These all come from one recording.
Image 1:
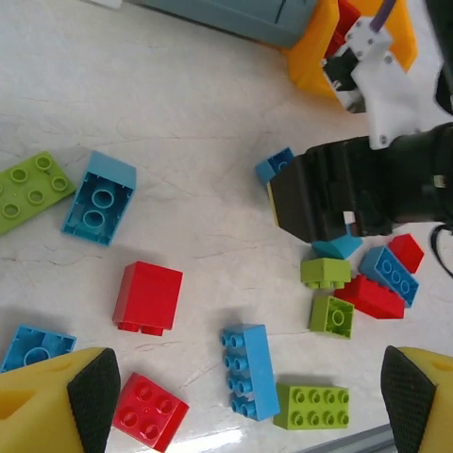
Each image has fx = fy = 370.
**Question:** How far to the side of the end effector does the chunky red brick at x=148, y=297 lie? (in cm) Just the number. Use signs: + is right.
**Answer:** -6.2

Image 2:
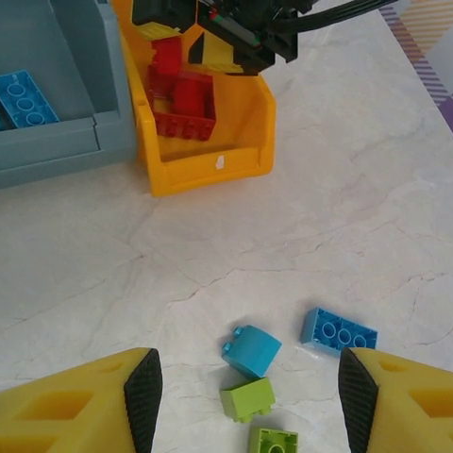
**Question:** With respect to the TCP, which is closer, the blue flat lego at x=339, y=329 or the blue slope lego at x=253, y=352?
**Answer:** blue slope lego

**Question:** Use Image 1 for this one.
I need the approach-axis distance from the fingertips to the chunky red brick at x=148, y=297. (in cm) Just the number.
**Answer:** 12.1

